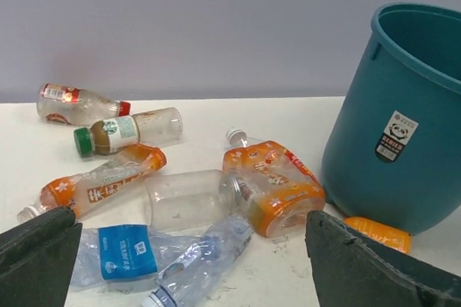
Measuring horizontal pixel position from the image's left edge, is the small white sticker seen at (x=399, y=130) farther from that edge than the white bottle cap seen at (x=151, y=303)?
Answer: Yes
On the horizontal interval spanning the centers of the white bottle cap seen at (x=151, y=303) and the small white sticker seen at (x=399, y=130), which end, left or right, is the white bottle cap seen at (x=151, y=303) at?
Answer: Left
